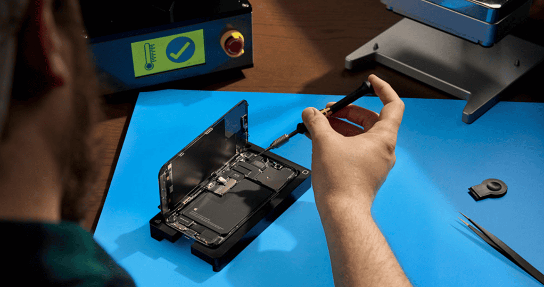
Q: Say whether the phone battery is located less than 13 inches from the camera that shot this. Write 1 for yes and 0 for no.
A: 0
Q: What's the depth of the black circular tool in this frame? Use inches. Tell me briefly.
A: Roughly 32.7 inches from the viewpoint.
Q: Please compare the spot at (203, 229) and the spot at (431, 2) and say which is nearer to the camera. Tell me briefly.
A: The spot at (203, 229) is the nearer one.
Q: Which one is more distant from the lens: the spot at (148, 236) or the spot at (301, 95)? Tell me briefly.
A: The more distant is the spot at (301, 95).
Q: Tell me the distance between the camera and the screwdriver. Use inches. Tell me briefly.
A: I'd estimate 32.5 inches.
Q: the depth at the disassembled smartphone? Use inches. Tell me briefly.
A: Approximately 31.6 inches.
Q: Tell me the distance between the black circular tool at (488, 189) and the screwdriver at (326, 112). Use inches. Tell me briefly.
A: It's about 7.6 inches.
